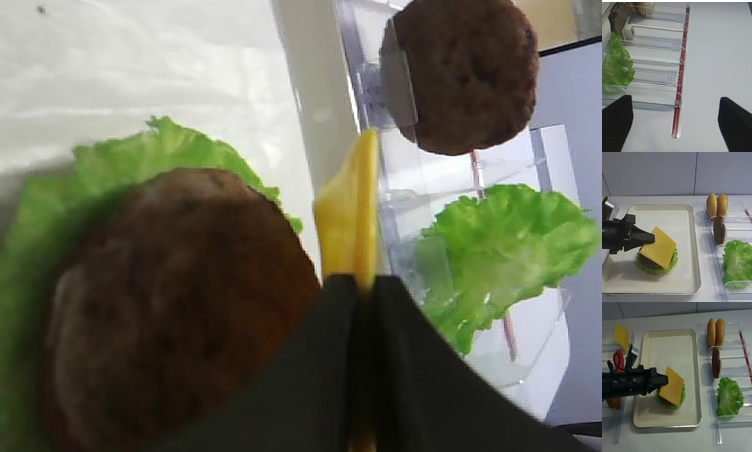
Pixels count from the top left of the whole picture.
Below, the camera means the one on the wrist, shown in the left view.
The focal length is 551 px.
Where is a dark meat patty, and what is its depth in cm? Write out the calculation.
Location: (169, 303)
Endpoints: (49, 429), (271, 200)
Size in the image = √((271 - 49)² + (429 - 200)²) = 319 px
True size ≈ 7.7 cm
Distance = focal length · true size / size in the image = 551 · 7.7 / 319 = 13.3 cm
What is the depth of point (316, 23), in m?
0.251
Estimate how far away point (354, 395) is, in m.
0.105
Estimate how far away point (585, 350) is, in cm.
203.5
